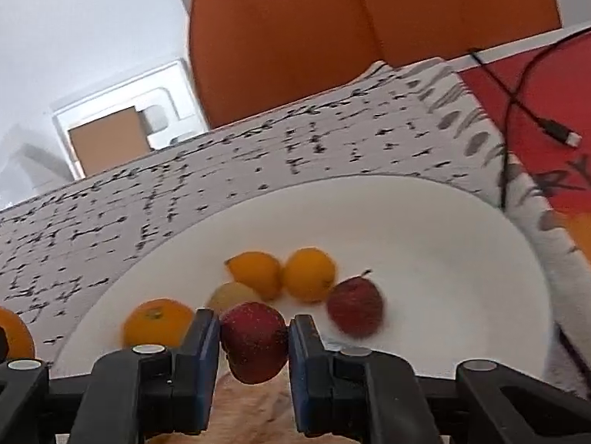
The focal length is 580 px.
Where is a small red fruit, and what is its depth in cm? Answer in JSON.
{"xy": [355, 303], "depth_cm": 23.3}
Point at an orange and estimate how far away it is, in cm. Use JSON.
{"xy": [308, 271], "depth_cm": 25.8}
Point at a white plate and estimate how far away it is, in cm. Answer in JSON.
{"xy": [457, 275], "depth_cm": 22.6}
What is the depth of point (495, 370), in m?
0.089
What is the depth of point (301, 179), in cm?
37.8
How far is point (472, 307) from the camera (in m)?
0.211
